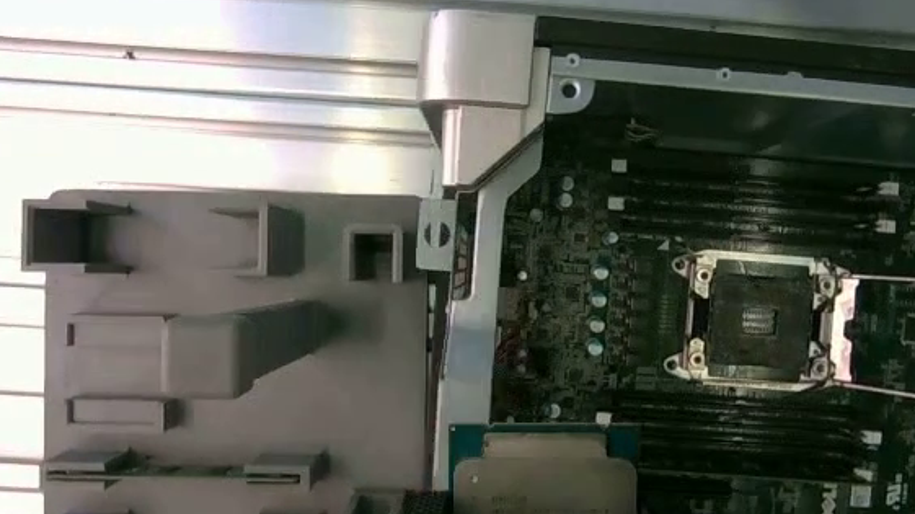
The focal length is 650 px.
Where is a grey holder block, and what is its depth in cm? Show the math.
Pixel: (281, 227)
Opposite edges: (256, 208), (265, 276)
Apparent size = sqrt((265 - 256)**2 + (276 - 208)**2) = 69 px
Physical size ~ 3.5 cm
Depth = focal length * physical size / apparent size = 650 * 3.5 / 69 = 33.0 cm
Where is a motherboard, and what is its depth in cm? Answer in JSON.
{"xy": [788, 319], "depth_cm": 36.1}
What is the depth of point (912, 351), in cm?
36.5
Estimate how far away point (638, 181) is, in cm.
35.9
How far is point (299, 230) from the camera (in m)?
0.367
